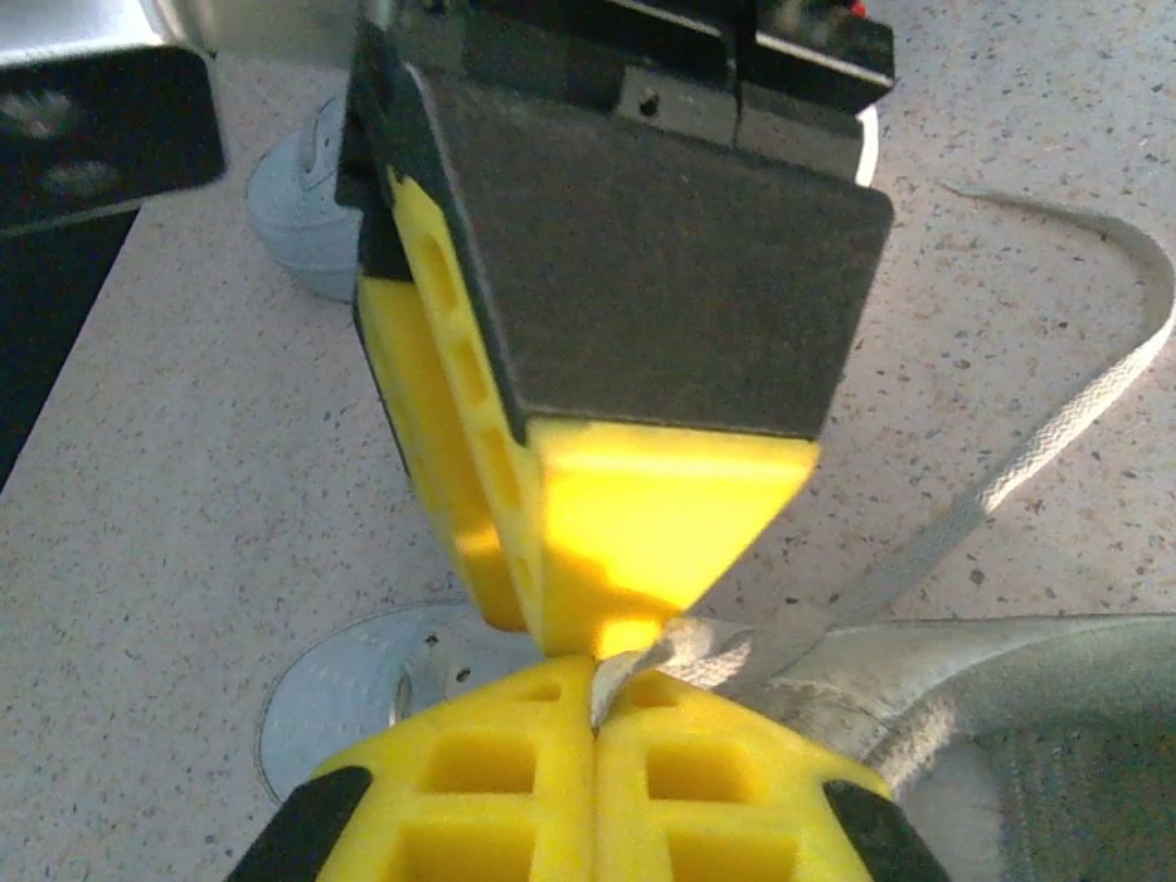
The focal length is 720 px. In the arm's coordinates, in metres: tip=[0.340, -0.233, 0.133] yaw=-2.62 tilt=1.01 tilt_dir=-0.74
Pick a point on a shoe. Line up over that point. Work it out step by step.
Shoe: at (300, 225)
Going straight down, the gripper lands at: (795, 751)
Gap right in the image ≈ -0.175 m
Gap up in the image ≈ 0.207 m
Image right, in the arm's axes = (cos(yaw), sin(yaw)) = (cos(-2.62), sin(-2.62)) = (-0.867, -0.498)
Image up, in the arm's axes = (-sin(yaw), cos(yaw)) = (0.498, -0.867)
Move = gap right × image right + gap up × image up = -0.175 × (-0.867, -0.498) + 0.207 × (0.498, -0.867) = (0.255, -0.092) m
New position = tip + move = (0.340, -0.233) + (0.255, -0.092) = (0.595, -0.325) m
Distance to move = √(0.255² + (-0.092)²) = 0.271 m
Lined up already (within 0.02 m)? 0.271 ≥ 0.02, so no
